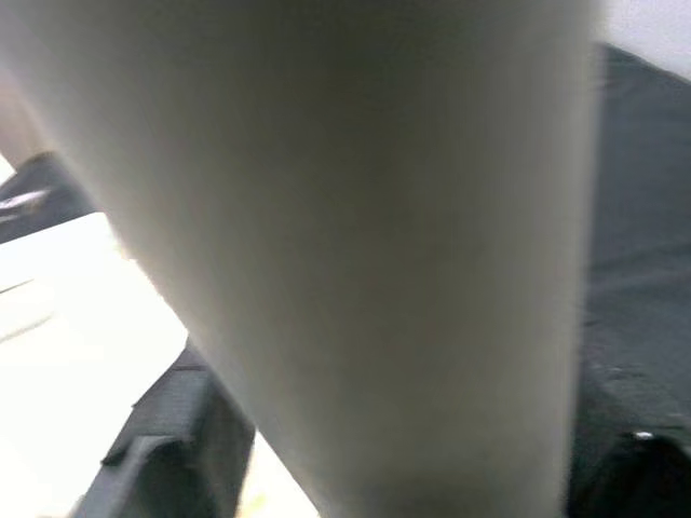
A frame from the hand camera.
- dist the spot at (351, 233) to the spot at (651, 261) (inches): 9.3
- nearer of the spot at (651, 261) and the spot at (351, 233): spot at (351, 233)
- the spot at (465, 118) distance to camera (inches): 1.8
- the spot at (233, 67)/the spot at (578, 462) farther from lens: spot at (578, 462)
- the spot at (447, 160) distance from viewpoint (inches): 1.8
